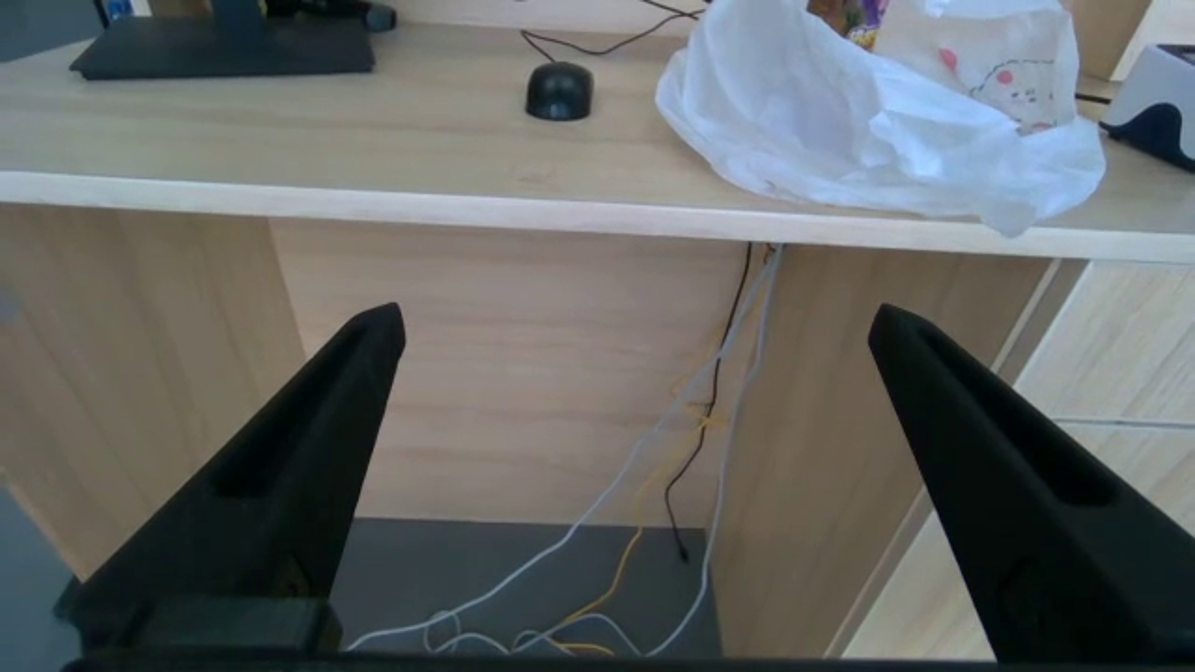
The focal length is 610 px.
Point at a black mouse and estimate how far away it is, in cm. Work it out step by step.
Position in the image: (562, 81)
Opposite edges: (529, 91), (592, 91)
Size in pixels = 592 - 529 = 63 px
Physical size ≈ 5.1 cm
Depth = focal length * physical size / size in pixels = 610 * 5.1 / 63 = 49.4 cm
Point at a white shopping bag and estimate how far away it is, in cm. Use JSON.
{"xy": [930, 127], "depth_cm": 28.8}
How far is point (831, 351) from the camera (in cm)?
72.2
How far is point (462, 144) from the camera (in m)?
0.414
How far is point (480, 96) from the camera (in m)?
0.513
